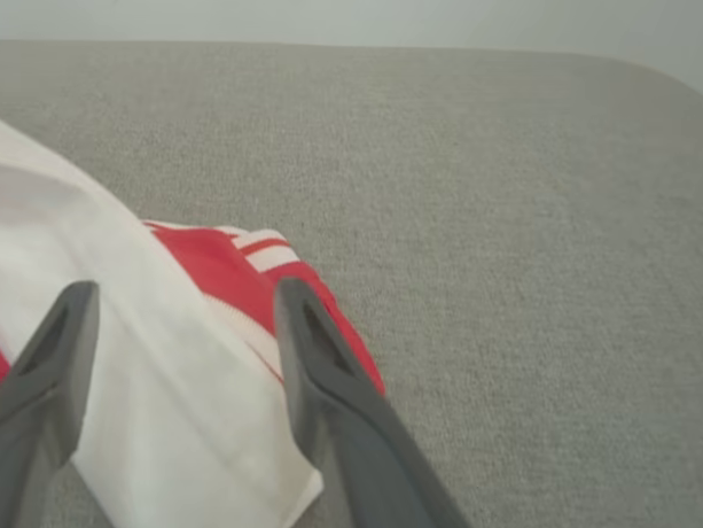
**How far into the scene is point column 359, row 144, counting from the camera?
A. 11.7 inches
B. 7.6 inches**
A

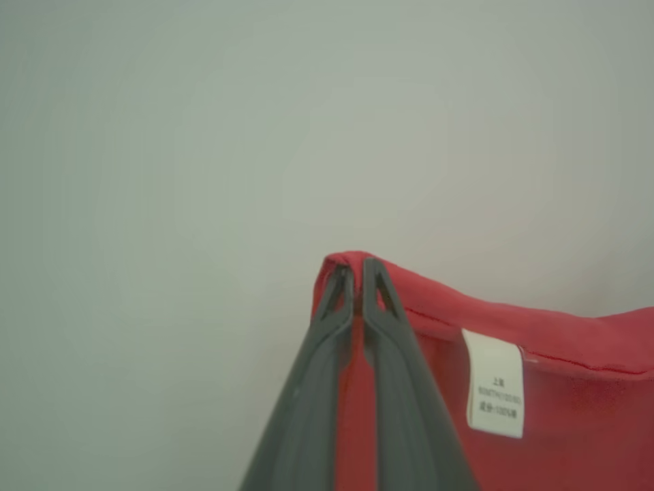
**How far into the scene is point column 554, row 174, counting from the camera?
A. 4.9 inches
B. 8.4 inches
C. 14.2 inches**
C

